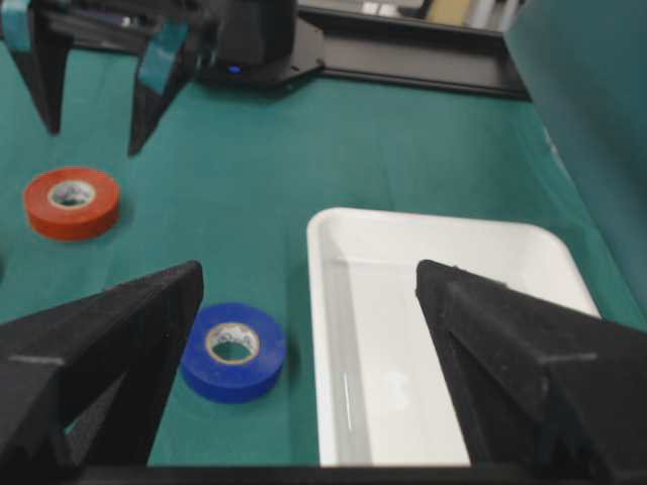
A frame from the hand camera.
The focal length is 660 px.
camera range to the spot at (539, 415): 3.6 inches.
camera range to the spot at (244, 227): 22.0 inches.
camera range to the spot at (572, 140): 26.9 inches.
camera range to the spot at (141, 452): 4.7 inches.
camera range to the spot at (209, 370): 16.8 inches.
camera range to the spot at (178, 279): 5.3 inches.
